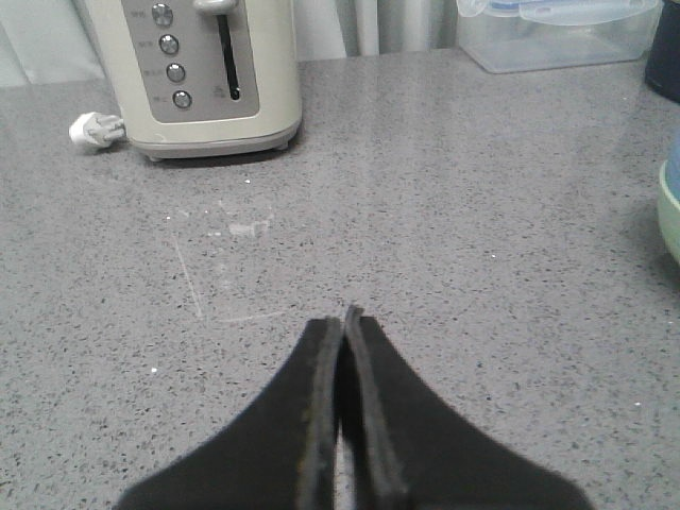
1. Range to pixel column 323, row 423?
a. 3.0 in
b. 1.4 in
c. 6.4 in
a.
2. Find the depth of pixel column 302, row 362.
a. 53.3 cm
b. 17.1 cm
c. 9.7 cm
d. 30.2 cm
c.
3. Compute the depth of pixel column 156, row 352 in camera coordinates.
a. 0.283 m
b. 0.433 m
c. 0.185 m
a.
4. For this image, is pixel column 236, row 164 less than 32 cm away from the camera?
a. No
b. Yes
a.
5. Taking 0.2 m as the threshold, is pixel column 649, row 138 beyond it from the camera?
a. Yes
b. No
a.
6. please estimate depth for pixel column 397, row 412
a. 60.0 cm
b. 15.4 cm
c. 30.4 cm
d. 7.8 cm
d.
